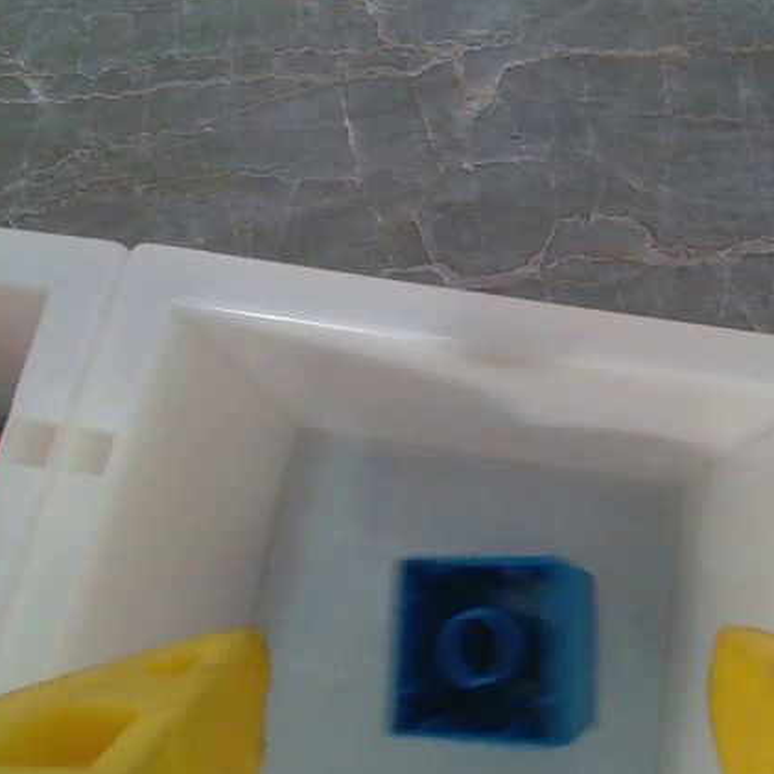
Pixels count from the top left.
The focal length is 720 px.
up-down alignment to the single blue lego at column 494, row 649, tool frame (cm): 3 down
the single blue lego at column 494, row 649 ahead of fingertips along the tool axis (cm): 3
